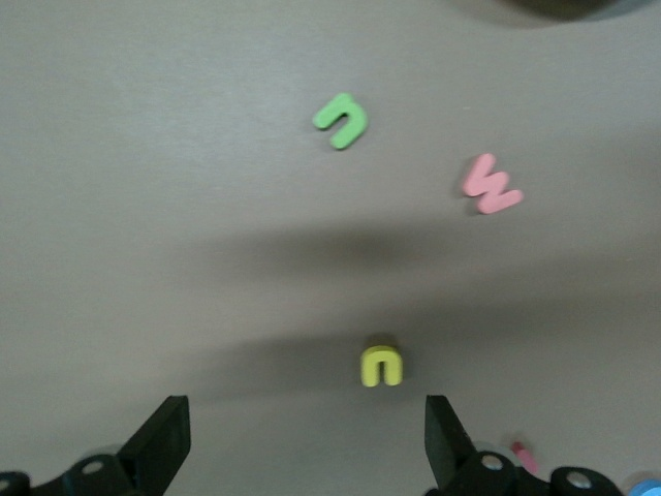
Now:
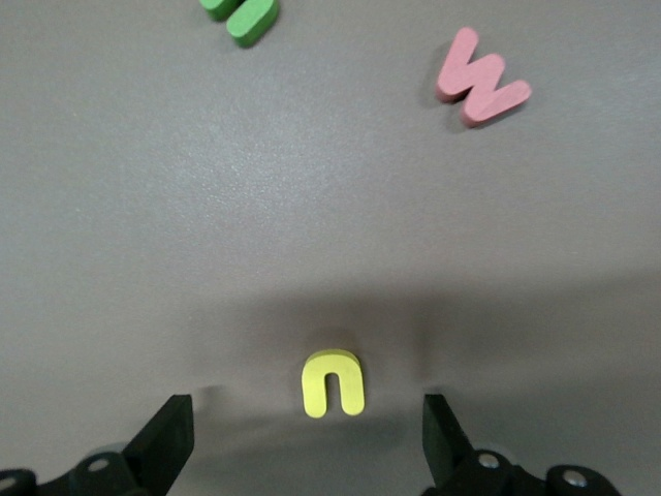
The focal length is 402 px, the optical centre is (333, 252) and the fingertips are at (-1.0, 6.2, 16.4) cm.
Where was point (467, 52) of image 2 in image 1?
[486, 169]
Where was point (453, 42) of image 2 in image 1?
[478, 162]
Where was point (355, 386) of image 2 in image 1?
[397, 369]
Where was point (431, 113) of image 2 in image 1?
[456, 202]
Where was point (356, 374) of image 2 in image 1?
[398, 362]
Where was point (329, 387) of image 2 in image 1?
[381, 369]
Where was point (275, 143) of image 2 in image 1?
[351, 212]
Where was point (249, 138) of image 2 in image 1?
[331, 207]
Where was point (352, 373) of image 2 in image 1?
[396, 361]
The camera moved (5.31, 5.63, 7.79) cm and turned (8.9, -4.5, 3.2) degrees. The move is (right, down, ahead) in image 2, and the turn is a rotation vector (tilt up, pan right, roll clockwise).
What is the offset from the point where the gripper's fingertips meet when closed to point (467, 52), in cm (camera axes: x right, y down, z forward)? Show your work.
In image 1: (486, 169)
Lens distortion: small
Corrected for the turn = (486, 169) rotated by (-8.9, 4.5, -3.2) degrees = (516, 222)
Parallax in y = 222 - 52 = 170 px
Pixels from centre = 222 - 252 = -30 px
Depth = (focal length · move down - pixels from centre · move ahead) / parallax = (402 · 5.63 - (-30) · 7.79) / 170 = (2263.26 - (-233.7)) / 170 = 2496.96 / 170 = 14.7 cm
Right of the camera = (x - centre x) · depth / focal length = (467 - 333) · 14.7 / 402 = 4.9 cm
Down from the camera = (y - centre y) · depth / focal length = (52 - 252) · 14.7 / 402 = -7.3 cm
Offset = (right, down, depth) - fingertips = (4.9, -7.3, 14.7) - (-1.0, 6.2, 16.4) = (5.9, -13.5, -1.7) cm
Is that point where the fingertips would close? no
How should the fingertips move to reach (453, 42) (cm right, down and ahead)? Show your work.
In image 1: (478, 162)
Lens distortion: small
Corrected for the turn = (478, 162) rotated by (-8.9, 4.5, -3.2) degrees = (507, 215)
Parallax in y = 215 - 42 = 173 px
Pixels from centre = 215 - 252 = -37 px
Depth = (focal length · move down - pixels from centre · move ahead) / parallax = (402 · 5.63 - (-37) · 7.79) / 173 = (2263.26 - (-288.23)) / 173 = 2551.49 / 173 = 14.7 cm
Right of the camera = (x - centre x) · depth / focal length = (453 - 333) · 14.7 / 402 = 4.4 cm
Down from the camera = (y - centre y) · depth / focal length = (42 - 252) · 14.7 / 402 = -7.7 cm
Offset = (right, down, depth) - fingertips = (4.4, -7.7, 14.7) - (-1.0, 6.2, 16.4) = (5.4, -13.9, -1.7) cm
Is that point where the fingertips would close? no
